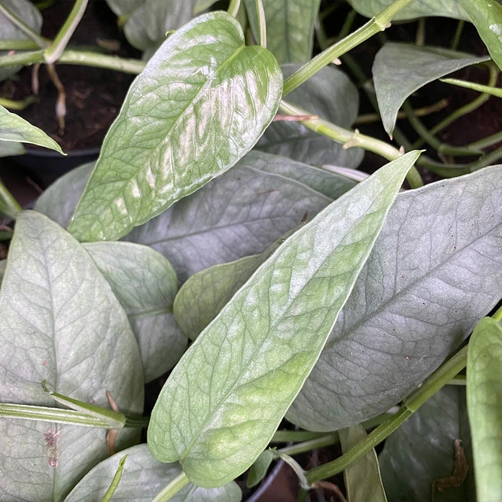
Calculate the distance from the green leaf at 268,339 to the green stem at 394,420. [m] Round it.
0.06

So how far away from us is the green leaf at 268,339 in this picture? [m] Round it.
0.17

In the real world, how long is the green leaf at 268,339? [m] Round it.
0.10

